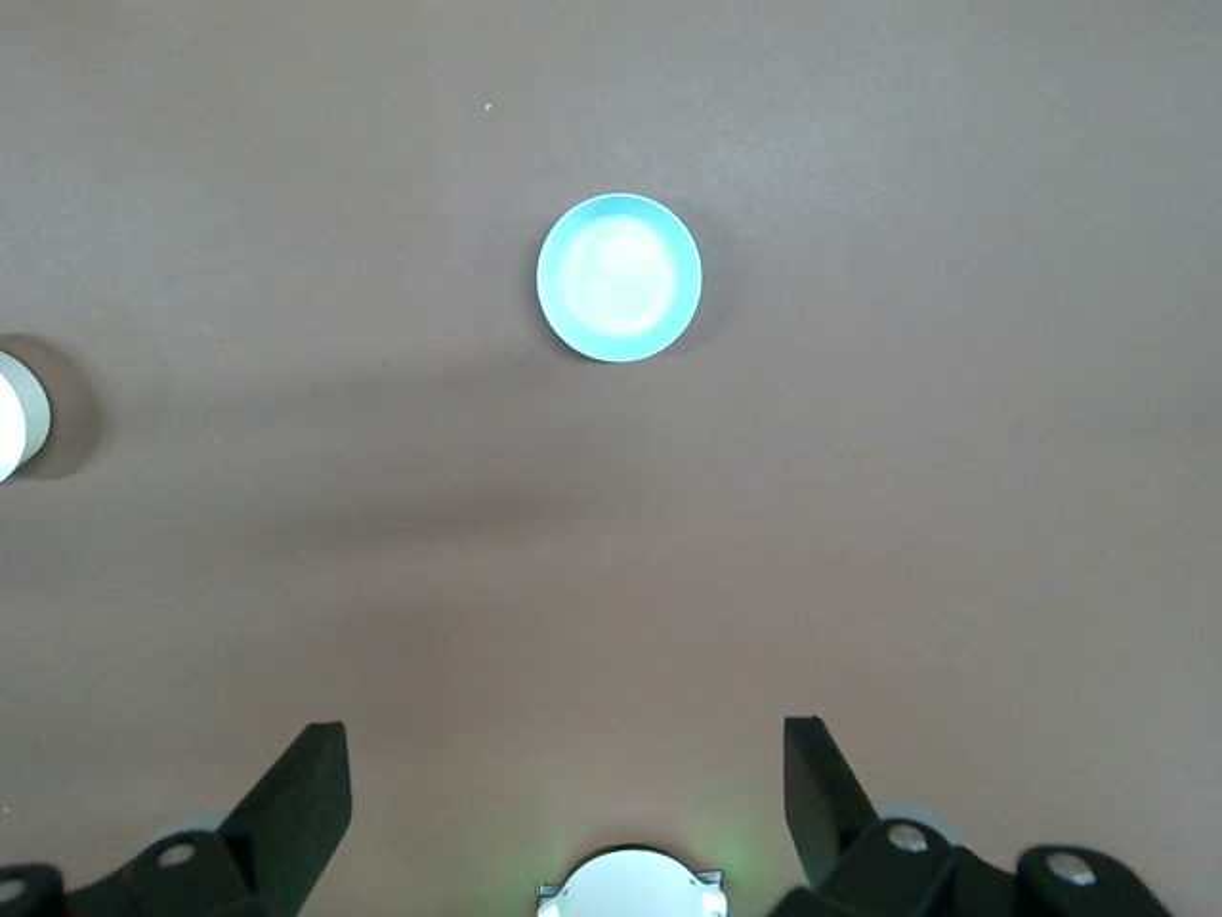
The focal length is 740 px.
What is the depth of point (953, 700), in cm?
68.4
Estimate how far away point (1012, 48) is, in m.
0.537
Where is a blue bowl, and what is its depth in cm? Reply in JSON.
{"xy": [621, 279], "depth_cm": 57.7}
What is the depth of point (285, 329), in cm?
58.4
